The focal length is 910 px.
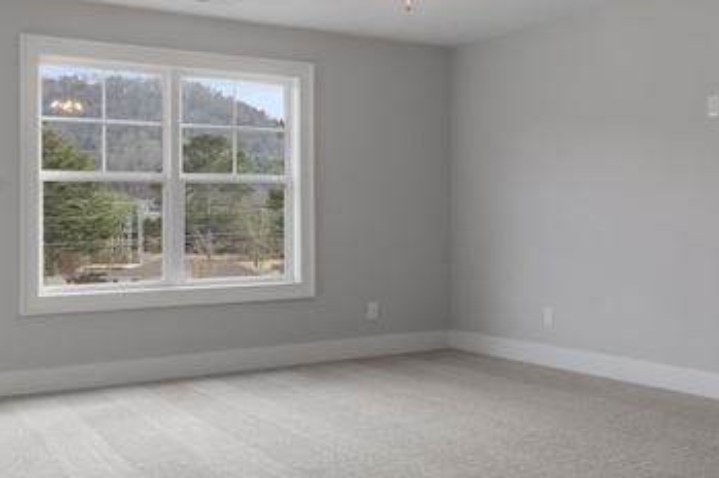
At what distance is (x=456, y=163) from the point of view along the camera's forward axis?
24.5ft

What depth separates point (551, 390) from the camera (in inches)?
221

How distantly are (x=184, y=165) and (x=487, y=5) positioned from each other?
234 cm

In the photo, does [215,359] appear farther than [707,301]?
Yes

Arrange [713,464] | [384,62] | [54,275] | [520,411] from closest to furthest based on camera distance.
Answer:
[713,464], [520,411], [54,275], [384,62]

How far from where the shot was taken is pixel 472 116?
729 centimetres

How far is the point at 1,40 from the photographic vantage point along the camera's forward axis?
226 inches

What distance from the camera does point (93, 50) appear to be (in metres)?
6.01

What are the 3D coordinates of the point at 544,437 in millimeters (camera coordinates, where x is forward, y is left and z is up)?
(4446, -930, -997)

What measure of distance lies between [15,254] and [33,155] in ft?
2.04

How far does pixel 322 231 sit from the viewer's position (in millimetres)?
6915

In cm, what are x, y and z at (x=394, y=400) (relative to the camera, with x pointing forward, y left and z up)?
(536, -21, -97)

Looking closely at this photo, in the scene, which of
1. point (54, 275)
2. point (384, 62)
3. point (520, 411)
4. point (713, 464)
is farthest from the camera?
point (384, 62)

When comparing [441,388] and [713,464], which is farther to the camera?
[441,388]

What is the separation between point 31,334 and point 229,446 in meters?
2.06

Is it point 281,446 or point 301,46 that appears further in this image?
point 301,46

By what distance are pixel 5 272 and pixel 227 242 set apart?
5.07 feet

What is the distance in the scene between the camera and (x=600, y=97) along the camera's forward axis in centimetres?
613

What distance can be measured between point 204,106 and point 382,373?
2.26 meters

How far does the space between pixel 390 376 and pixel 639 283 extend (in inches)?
70.2

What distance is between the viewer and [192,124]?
6.50 m

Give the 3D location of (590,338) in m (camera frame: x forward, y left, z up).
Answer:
(6.19, -1.61, -0.70)

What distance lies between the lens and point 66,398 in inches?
220
